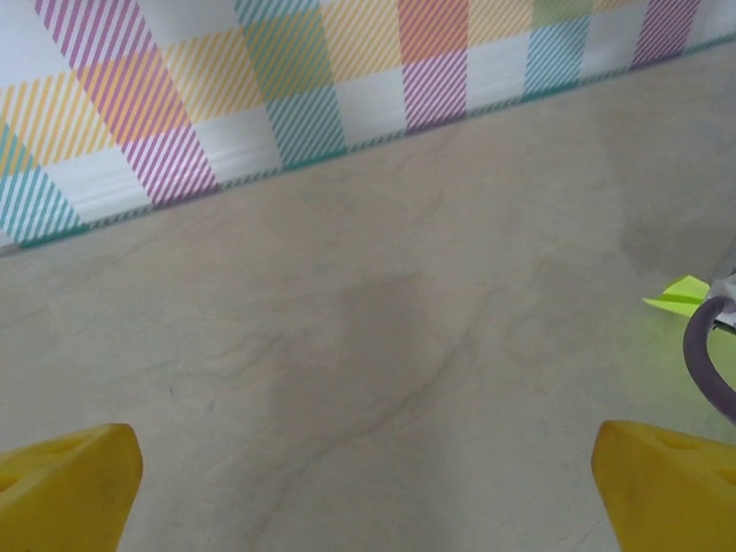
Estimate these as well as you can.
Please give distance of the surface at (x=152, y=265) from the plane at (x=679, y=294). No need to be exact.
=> approximately 50 cm
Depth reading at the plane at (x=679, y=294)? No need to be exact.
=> approximately 35 cm
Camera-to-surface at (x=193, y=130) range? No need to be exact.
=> approximately 53 cm
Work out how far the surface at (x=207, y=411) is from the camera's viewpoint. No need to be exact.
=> approximately 37 cm
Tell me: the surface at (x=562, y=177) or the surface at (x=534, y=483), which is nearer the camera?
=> the surface at (x=534, y=483)
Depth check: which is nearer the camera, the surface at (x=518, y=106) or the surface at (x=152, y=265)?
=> the surface at (x=152, y=265)
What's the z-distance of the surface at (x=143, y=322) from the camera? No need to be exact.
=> approximately 44 cm
